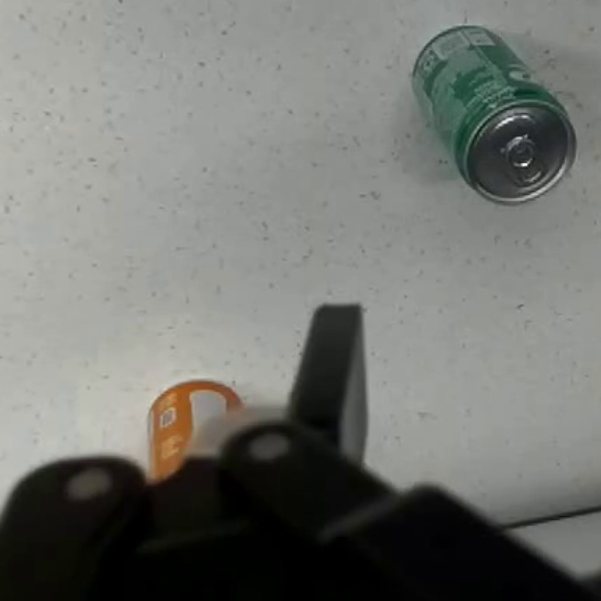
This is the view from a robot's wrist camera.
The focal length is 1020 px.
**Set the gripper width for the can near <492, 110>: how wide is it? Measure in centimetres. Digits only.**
5.2

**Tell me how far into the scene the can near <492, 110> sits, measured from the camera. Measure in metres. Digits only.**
0.457

